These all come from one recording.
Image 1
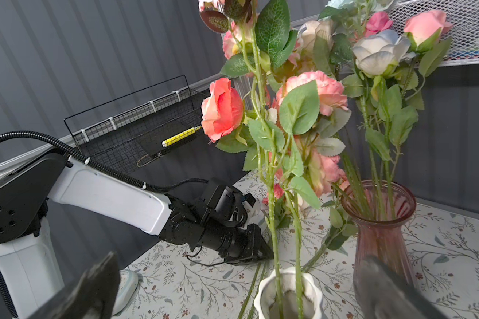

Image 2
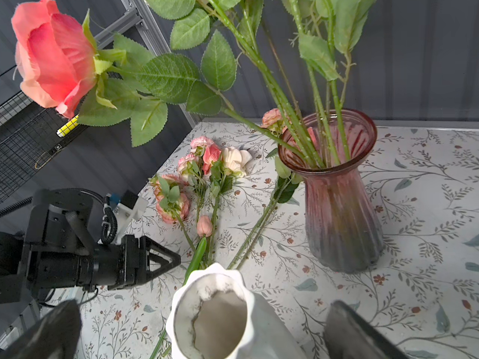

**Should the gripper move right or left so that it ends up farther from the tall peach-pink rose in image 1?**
Left

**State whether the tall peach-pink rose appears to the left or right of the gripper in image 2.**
Left

